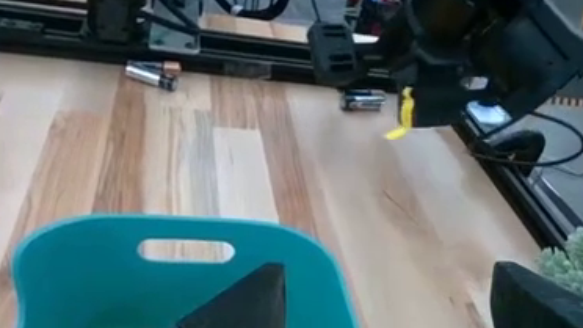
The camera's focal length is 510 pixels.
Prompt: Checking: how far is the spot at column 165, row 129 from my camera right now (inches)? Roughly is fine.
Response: Estimated at 18 inches.

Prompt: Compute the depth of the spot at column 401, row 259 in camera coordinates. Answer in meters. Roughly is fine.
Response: Its depth is about 0.38 meters.

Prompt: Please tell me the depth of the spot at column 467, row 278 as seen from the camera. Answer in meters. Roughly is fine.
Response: 0.37 meters, roughly.

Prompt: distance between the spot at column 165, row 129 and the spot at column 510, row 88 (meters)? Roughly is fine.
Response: My estimate is 0.29 meters.

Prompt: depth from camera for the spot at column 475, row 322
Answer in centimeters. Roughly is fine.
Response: Maybe 34 centimeters.

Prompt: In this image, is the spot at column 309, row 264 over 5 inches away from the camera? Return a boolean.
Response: True

